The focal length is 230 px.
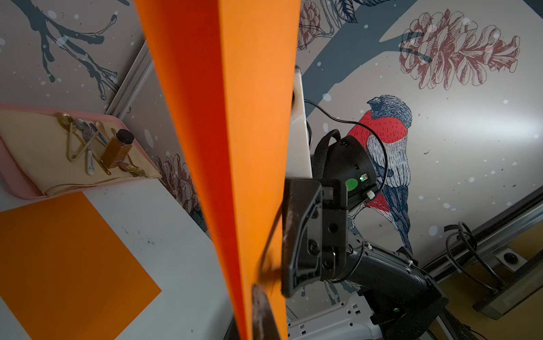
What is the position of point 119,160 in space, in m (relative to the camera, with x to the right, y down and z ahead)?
(-0.433, -0.026, 0.616)

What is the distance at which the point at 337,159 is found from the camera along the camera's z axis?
254mm

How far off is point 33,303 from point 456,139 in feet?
3.005

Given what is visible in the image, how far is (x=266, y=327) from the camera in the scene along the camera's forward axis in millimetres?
73

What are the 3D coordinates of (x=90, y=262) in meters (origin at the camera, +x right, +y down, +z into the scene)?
(-0.362, 0.174, 0.428)

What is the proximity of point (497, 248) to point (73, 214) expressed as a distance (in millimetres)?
990

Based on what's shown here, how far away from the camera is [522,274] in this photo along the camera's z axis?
460mm

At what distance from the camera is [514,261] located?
587 millimetres

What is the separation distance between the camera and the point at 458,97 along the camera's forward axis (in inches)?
23.54

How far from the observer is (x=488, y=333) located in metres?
0.706

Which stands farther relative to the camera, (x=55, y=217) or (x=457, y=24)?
(x=457, y=24)

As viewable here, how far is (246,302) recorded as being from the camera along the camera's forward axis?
68mm

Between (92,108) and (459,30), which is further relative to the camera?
(92,108)

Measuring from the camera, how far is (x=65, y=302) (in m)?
0.359

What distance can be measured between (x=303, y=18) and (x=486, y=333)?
3.165 ft

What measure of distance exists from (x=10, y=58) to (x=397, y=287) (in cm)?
85.6

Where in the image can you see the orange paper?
[243, 113]

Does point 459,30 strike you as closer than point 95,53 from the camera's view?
Yes
